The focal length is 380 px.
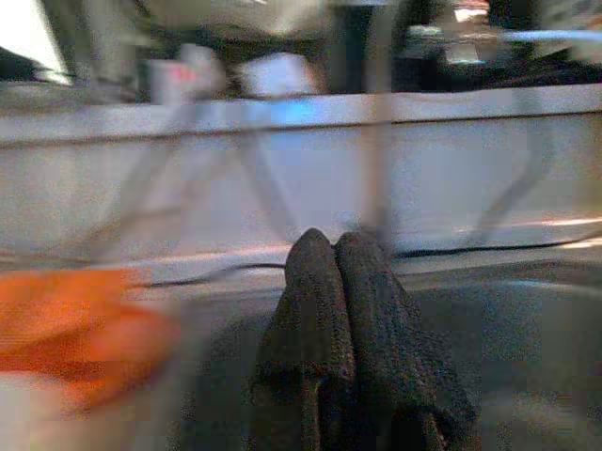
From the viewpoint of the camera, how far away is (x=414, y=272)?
49.8 cm

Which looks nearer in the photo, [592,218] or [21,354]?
[21,354]

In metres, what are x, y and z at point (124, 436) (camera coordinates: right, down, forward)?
(-0.115, 0.139, 0.246)

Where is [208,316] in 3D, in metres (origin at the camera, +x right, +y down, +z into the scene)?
(-0.103, 0.103, 0.421)

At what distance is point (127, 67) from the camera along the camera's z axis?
1.683ft

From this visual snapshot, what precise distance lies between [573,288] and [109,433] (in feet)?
1.604

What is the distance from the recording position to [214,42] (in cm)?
50.8

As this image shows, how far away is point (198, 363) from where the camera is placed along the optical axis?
1.151 ft

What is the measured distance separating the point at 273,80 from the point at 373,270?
0.412 metres

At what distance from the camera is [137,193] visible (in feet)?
1.552

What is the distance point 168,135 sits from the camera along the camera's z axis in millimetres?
464

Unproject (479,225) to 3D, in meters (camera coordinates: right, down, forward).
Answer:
(0.265, 0.003, 0.563)

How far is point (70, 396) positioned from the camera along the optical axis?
277 mm

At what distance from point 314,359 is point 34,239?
538mm

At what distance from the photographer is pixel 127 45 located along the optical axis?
51.1 cm

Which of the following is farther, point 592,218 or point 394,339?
point 592,218

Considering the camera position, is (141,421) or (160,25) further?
(160,25)

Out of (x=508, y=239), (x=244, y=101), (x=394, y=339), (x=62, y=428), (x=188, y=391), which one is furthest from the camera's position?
(x=508, y=239)

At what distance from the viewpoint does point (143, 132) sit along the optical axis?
0.459m

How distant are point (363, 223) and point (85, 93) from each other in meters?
0.379

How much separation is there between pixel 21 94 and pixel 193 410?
1.224 ft

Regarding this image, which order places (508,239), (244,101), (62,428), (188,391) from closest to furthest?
(62,428) → (188,391) → (244,101) → (508,239)

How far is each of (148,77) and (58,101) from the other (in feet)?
0.405
